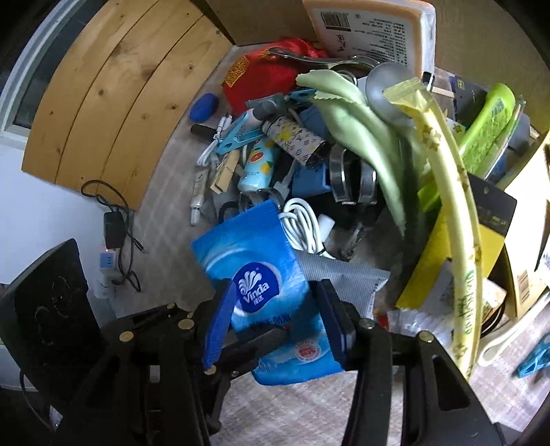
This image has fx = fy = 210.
Pixel 240,296 appears at a camera distance of 11.5 centimeters.
The distance from the camera to the grey foil sachet @ 347,274 comes out to 11.4 centimeters.
With pixel 390,355 set to zero depth, the patterned tube @ 299,140 sits at 8.1 centimeters.
The camera is separated from pixel 443,152 by 7.3 centimeters.
From the camera, pixel 216,91 is more distant than the long yellow wrapper @ 450,178 by 18.6 centimeters.
Of pixel 266,211 and pixel 277,179, the more distant from the viewpoint is pixel 277,179.
